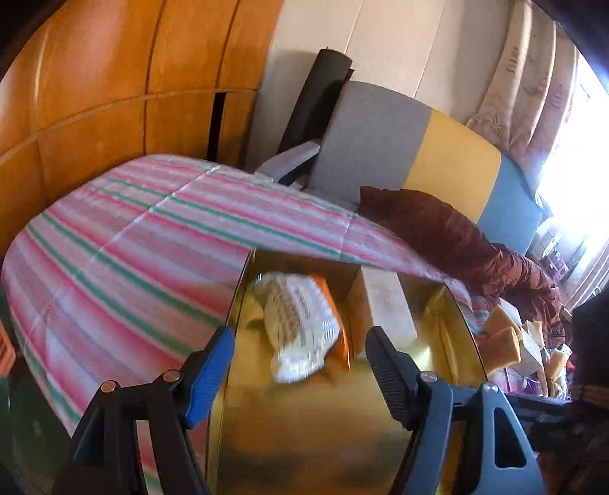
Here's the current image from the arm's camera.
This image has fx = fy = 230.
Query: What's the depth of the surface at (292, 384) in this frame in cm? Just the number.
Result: 20.1
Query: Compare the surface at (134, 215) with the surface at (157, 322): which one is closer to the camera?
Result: surface at (157, 322)
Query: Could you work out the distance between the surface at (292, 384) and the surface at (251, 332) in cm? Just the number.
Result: 6.5
